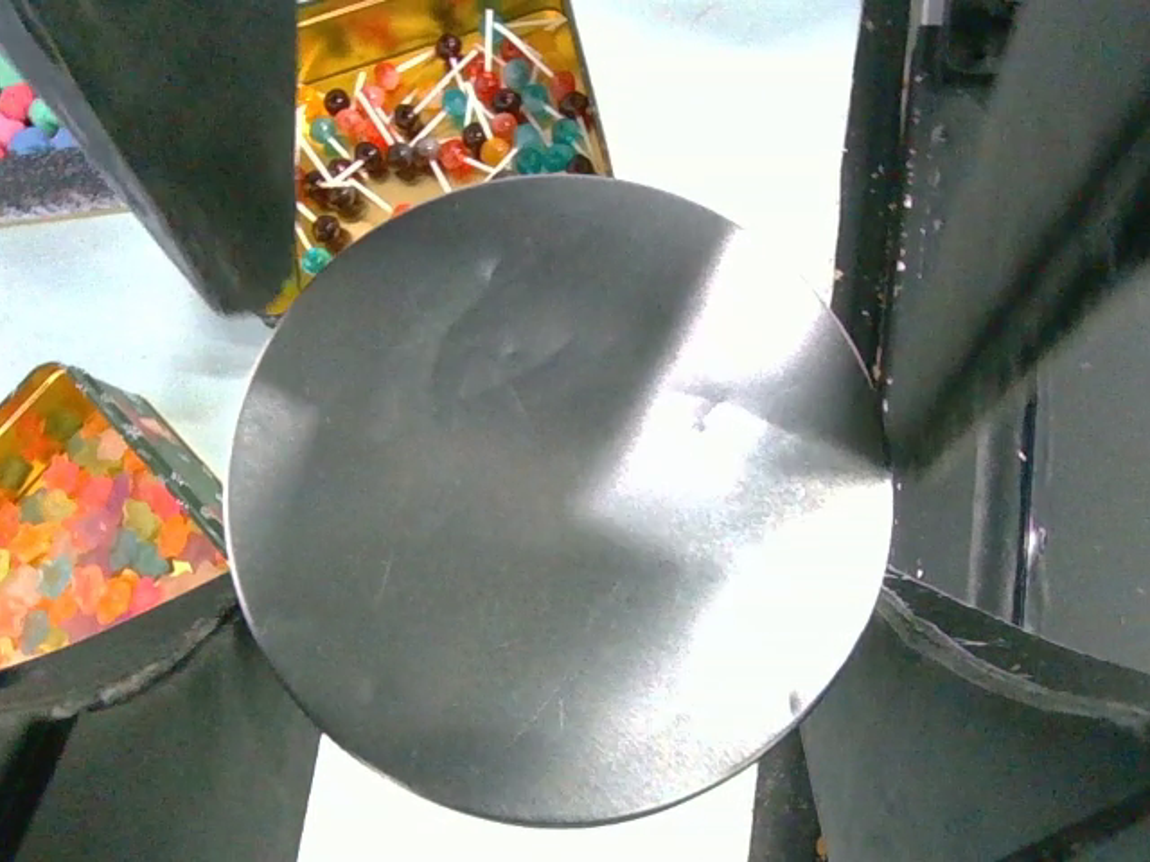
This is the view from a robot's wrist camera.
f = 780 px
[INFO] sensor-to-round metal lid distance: 94 mm
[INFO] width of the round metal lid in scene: 80 mm
